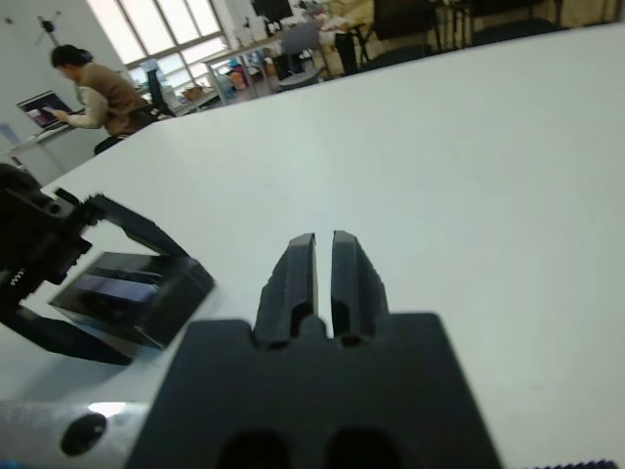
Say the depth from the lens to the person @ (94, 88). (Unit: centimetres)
209.1 centimetres.
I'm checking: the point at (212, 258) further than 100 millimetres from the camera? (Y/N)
Y.
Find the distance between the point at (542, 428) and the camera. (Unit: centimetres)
9.5 centimetres.
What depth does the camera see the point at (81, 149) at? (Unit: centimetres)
278.2 centimetres.
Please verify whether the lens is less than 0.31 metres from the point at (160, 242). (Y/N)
Y.
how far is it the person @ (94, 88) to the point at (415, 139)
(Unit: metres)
2.744 metres.
